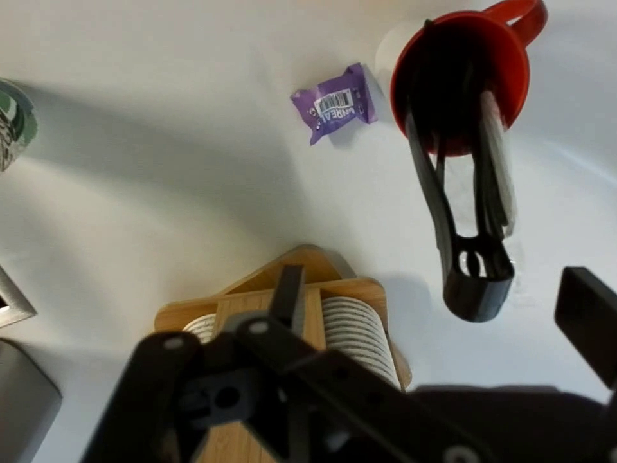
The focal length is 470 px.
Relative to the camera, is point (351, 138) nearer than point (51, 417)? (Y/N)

Y

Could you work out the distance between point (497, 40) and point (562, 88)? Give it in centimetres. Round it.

15 centimeters

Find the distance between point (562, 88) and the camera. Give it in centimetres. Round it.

40 centimeters

